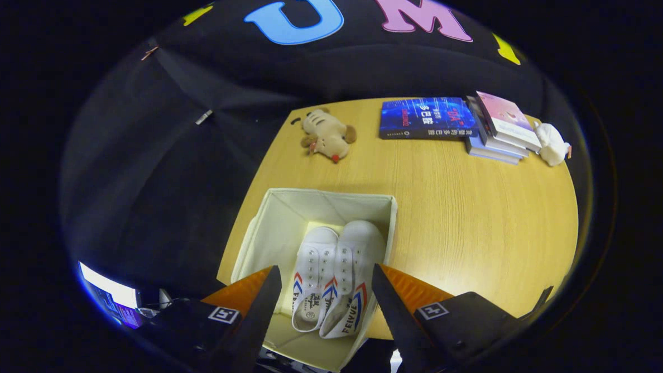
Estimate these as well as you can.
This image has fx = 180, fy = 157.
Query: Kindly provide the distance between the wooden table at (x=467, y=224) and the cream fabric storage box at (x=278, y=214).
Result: About 37 cm
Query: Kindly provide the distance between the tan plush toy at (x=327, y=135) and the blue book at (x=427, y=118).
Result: About 29 cm
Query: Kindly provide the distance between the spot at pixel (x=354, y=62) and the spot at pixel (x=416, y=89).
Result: About 27 cm
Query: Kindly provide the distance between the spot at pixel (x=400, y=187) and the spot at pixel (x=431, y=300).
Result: About 34 cm
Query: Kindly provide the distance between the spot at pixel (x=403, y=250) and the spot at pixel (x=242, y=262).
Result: About 29 cm
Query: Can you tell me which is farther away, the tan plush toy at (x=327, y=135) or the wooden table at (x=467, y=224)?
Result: The tan plush toy
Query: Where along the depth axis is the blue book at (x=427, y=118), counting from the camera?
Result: About 42 cm
